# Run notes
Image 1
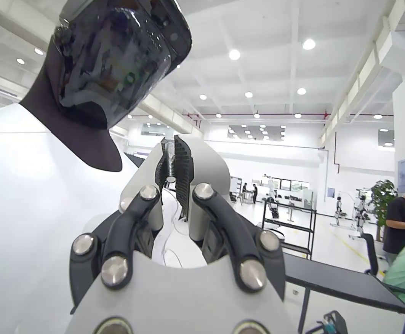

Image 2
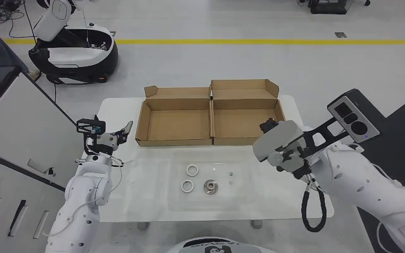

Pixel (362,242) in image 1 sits 411.8cm from the camera.
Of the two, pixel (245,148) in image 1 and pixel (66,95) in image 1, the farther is pixel (245,148) in image 1.
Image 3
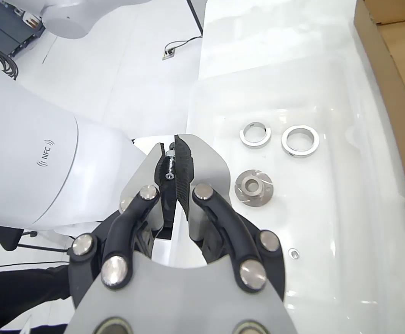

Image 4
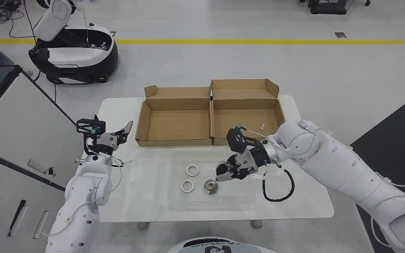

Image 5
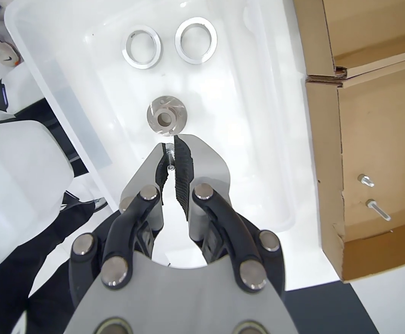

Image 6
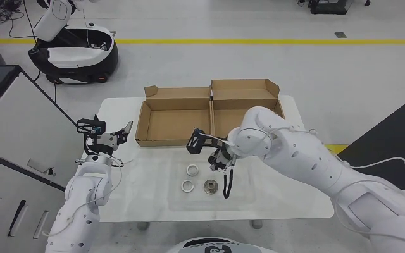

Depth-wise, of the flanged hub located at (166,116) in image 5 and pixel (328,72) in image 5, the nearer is pixel (328,72) in image 5.
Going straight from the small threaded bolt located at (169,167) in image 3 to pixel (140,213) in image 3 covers 4.6cm.
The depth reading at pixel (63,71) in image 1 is 19.9cm.
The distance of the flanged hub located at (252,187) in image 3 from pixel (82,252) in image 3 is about 24.7cm.
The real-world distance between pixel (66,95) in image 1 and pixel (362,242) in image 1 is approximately 557.3cm.
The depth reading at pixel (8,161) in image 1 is 14.8cm.
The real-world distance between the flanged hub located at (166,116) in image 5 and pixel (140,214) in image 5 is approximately 17.7cm.
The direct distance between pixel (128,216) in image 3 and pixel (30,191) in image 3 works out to 25.4cm.
